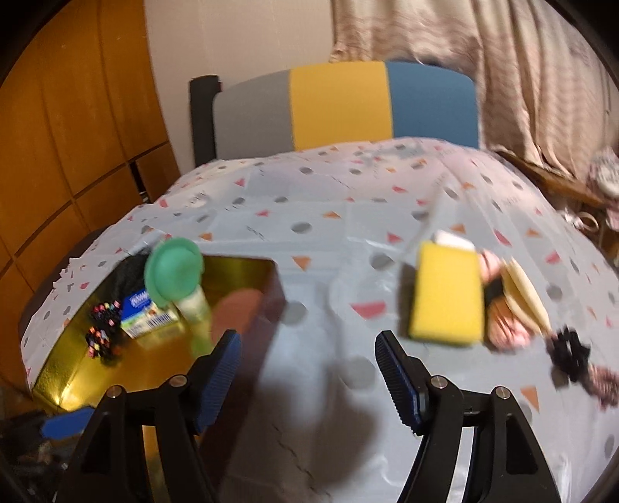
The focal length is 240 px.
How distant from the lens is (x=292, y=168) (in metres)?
0.568

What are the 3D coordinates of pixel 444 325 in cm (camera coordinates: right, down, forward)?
(11.9, 4.8, 17.9)

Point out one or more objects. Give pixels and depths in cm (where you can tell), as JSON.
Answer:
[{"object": "yellow sponge", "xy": [447, 294], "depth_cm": 19.1}, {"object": "black scrunchie", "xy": [570, 348]}]

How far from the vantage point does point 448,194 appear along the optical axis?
0.371 meters

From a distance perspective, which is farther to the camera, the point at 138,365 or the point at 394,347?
the point at 138,365

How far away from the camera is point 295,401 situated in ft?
0.553

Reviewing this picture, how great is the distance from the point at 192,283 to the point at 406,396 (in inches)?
8.35

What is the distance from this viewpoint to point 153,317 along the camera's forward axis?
0.217 m

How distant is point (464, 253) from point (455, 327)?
8.4 centimetres

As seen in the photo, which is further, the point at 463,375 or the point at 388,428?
the point at 463,375

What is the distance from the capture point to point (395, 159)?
1.897ft

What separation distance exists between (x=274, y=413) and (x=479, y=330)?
0.620ft

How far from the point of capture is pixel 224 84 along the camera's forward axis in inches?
34.78

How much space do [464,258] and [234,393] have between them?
24.3cm

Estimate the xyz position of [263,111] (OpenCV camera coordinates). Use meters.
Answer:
(-0.179, -0.642, 0.795)

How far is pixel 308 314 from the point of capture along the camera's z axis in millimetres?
237

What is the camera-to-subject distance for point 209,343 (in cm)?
22.0

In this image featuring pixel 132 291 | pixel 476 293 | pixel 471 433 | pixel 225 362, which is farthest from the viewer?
pixel 132 291
